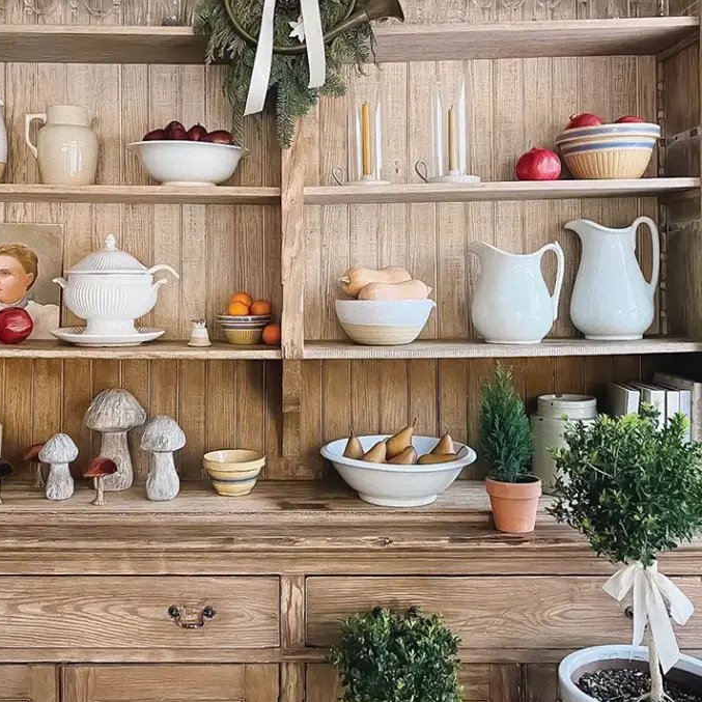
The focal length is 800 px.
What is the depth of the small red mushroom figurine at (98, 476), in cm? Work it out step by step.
Endpoints: (111, 459), (93, 504)
Physical size ≈ 11.7 cm
Size in pixels = √((111 − 93)² + (504 − 459)²) = 48 px
Distance from the camera = focal length × physical size / size in pixels = 800 × 11.7 / 48 = 195.0 cm
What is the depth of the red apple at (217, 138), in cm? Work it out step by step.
Endpoints: (203, 137), (235, 141)
Physical size ≈ 8.1 cm
Size in pixels = √((235 − 203)² + (141 − 137)²) = 32 px
Distance from the camera = focal length × physical size / size in pixels = 800 × 8.1 / 32 = 202.5 cm
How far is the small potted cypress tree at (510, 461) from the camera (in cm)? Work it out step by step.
Endpoints: (497, 366), (527, 534)
Physical size ≈ 39.5 cm
Size in pixels = √((527 − 497)² + (534 − 366)²) = 171 px
Distance from the camera = focal length × physical size / size in pixels = 800 × 39.5 / 171 = 184.8 cm
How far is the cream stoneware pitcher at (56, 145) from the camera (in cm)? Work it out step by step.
Endpoints: (61, 105), (61, 185)
Physical size ≈ 20.2 cm
Size in pixels = 185 − 105 = 80 px
Distance from the camera = focal length × physical size / size in pixels = 800 × 20.2 / 80 = 202.0 cm
